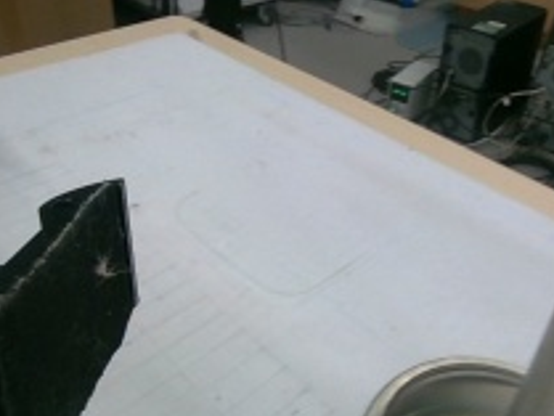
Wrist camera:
Need depth of point column 263, row 162 from the camera. In millimeters, please. Answer in a sentence.
Answer: The camera is 524mm from point column 263, row 162.
closest to cam between point column 282, row 125 and point column 253, row 306? Answer in a sentence.
Answer: Point column 253, row 306 is closer.
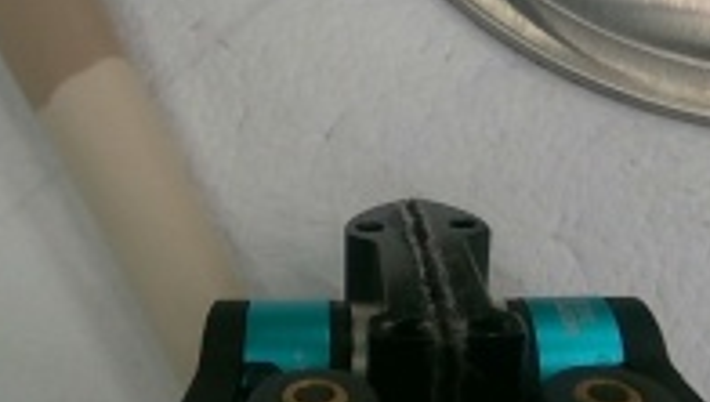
Need depth of point column 269, row 34 from the camera. In millimeters, please. Answer in a sentence.
Answer: The camera is 130mm from point column 269, row 34.
closest to cam between point column 432, row 88 and point column 581, row 385? Answer in a sentence.
Answer: Point column 581, row 385 is closer.
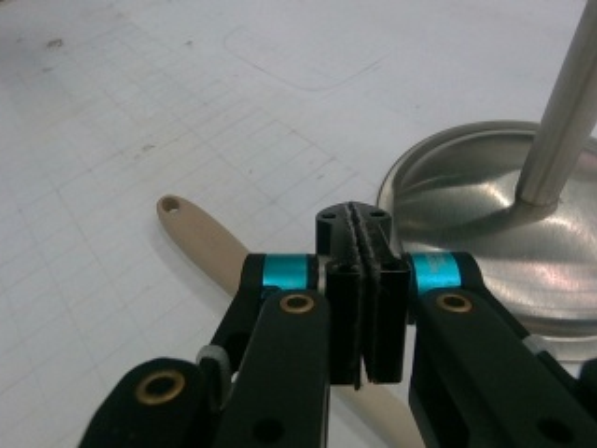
Need depth of the handle near column 202, row 239 from the camera. In millimeters, please. Answer in a sentence.
Answer: The camera is 211mm from the handle near column 202, row 239.
closest to cam between point column 540, row 182 and point column 13, row 228? Answer in a sentence.
Answer: Point column 540, row 182 is closer.
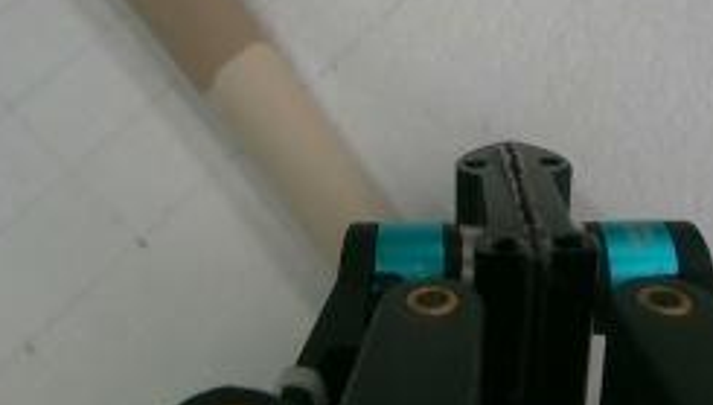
Need depth of the stick near column 187, row 33 from the camera. In millimeters, please. Answer in a sentence.
Answer: The camera is 129mm from the stick near column 187, row 33.
closest to cam between point column 27, row 33 and point column 627, row 377? Answer in a sentence.
Answer: Point column 627, row 377 is closer.
